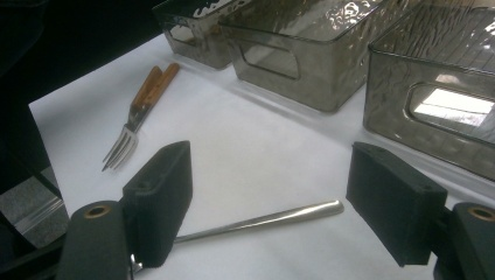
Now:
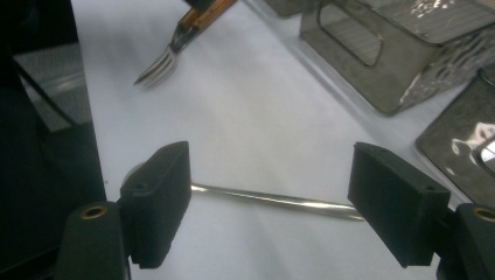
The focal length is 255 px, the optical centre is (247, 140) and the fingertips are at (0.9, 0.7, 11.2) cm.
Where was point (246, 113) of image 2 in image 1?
[209, 157]
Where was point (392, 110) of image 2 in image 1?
[334, 106]
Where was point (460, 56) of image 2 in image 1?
[363, 44]
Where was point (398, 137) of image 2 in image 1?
[348, 126]
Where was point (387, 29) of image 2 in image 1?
[293, 45]
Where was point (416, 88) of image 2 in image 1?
[344, 81]
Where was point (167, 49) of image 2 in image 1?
[124, 129]
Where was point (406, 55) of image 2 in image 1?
[317, 58]
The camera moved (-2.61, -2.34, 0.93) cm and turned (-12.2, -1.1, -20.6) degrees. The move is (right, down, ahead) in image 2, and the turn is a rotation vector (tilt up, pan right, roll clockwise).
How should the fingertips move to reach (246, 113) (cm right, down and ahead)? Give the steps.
Same point in image 1: (209, 157)
Lens distortion: small
Without the rotation = (209, 157) rotated by (12.2, 1.1, 20.6) degrees = (220, 90)
Shift in x = 220 - 246 = -26 px
Pixels from centre = 220 - 247 = -27 px
Depth = (focal length · move right - pixels from centre · move ahead) / shift = (255 · (-2.61) - (-27) · 0.93) / (-26) = (-665.55 - (-25.11)) / (-26) = -640.44 / (-26) = 24.6 cm
Right of the camera = (x - centre x) · depth / focal length = (246 - 247) · 24.6 / 255 = -0.1 cm
Down from the camera = (y - centre y) · depth / focal length = (113 - 140) · 24.6 / 255 = -2.6 cm
From the fingertips = (right, down, depth) - fingertips = (-0.1, -2.6, 24.6) - (0.9, 0.7, 11.2) = (-1.0, -3.3, 13.4) cm
If I closed now, would that point be between the fingertips? no
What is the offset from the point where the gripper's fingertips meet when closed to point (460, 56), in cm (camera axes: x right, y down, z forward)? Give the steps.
Same point in image 1: (363, 44)
Lens distortion: small
Without the rotation = (363, 44) rotated by (12.2, 1.1, 20.6) degrees = (419, 31)
Shift in x = 419 - 460 = -41 px
Pixels from centre = 419 - 247 = 172 px
Depth = (focal length · move right - pixels from centre · move ahead) / shift = (255 · (-2.61) - 172 · 0.93) / (-41) = (-665.55 - 159.96) / (-41) = -825.51 / (-41) = 20.1 cm
Right of the camera ≈ 17.0 cm
Down from the camera ≈ -6.7 cm
From the fingertips = (right, down, depth) - fingertips = (17.0, -6.7, 20.1) - (0.9, 0.7, 11.2) = (16.1, -7.4, 8.9) cm
If I closed now, would that point be between the fingertips? no
